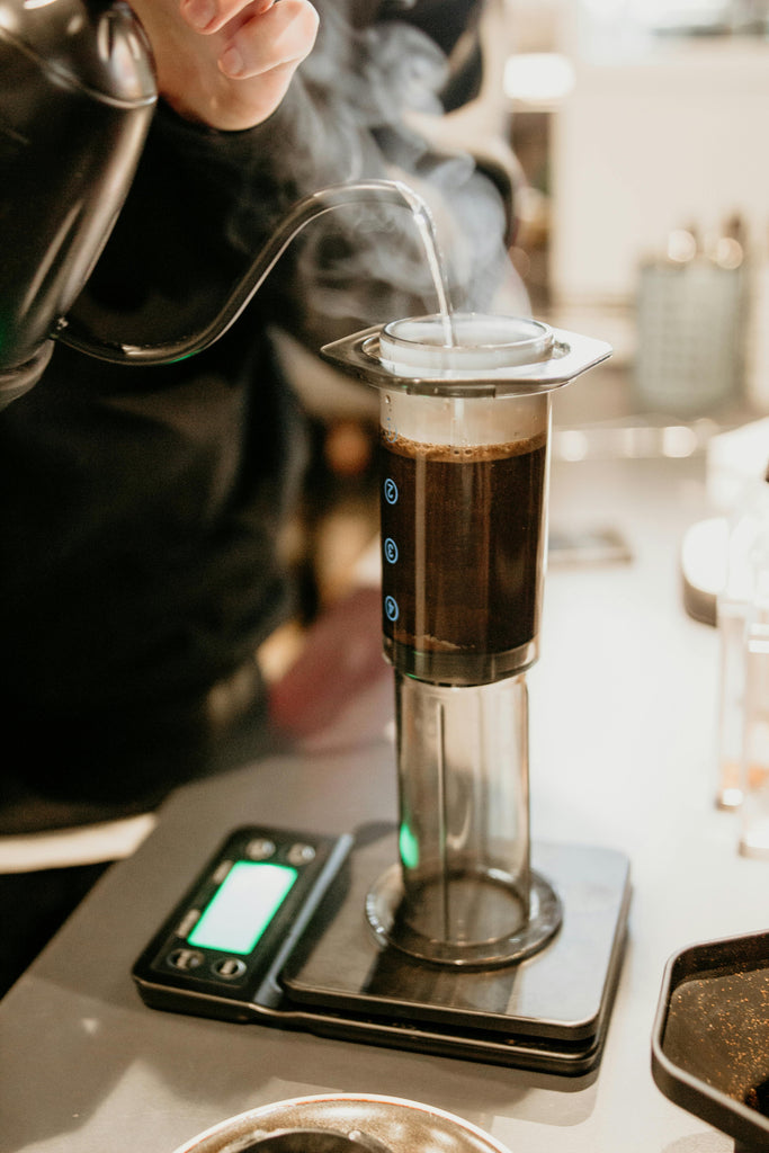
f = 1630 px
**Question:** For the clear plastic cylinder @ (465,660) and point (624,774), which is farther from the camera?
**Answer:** Point (624,774).

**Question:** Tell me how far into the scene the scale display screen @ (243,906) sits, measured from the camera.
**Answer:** About 664 mm.

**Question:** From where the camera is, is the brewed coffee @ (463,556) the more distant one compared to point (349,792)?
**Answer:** No.

